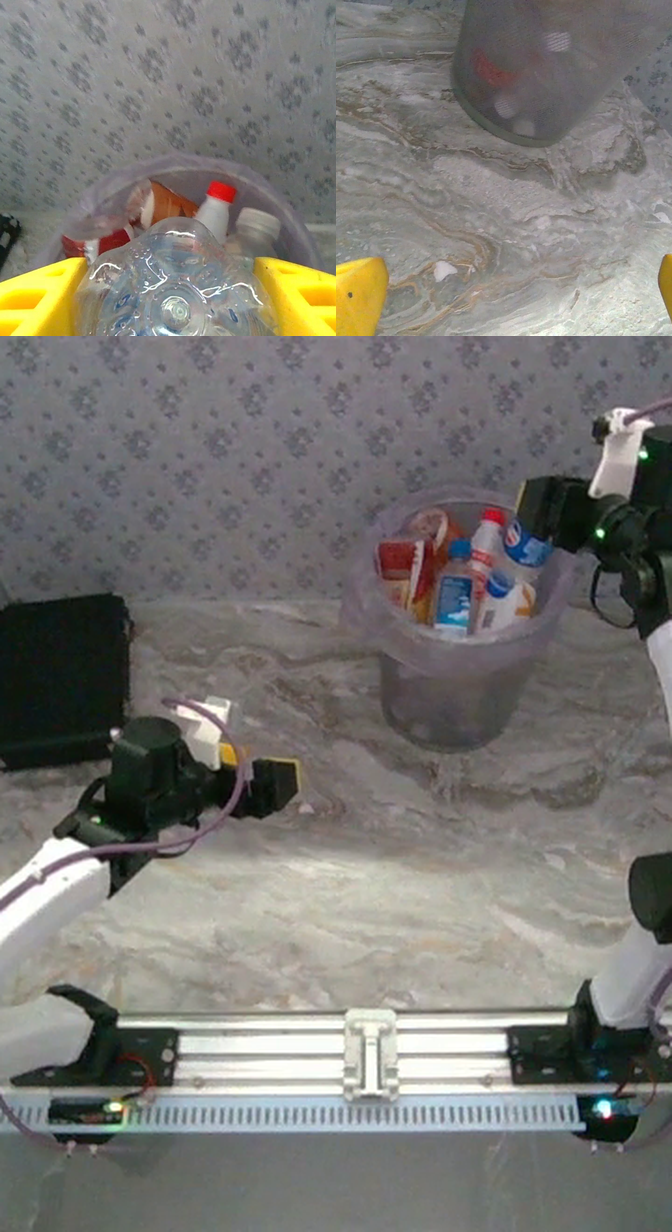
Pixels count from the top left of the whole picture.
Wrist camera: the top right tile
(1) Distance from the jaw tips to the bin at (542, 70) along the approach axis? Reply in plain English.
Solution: About 26.9 centimeters.
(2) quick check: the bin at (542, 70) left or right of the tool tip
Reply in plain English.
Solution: Right!
